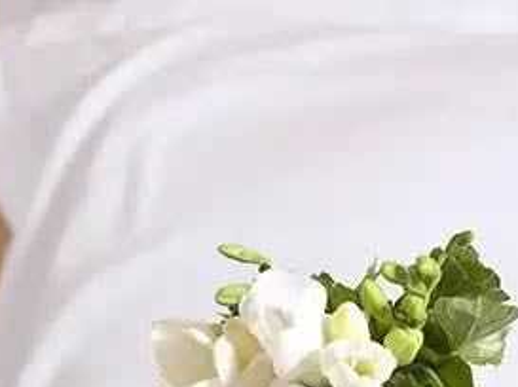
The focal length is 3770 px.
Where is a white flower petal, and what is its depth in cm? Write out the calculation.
Pixel: (285, 317)
Edge pixels: (276, 270), (291, 376)
Size in pixels = sqrt((291 - 276)**2 + (376 - 270)**2) = 107 px
Actual size ~ 4.0 cm
Depth = focal length * actual size / size in pixels = 3770 * 4.0 / 107 = 140.9 cm
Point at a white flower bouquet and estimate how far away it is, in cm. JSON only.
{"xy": [346, 376], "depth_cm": 137.0}
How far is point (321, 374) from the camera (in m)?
1.383
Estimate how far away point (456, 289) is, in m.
1.453
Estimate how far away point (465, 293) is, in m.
1.448
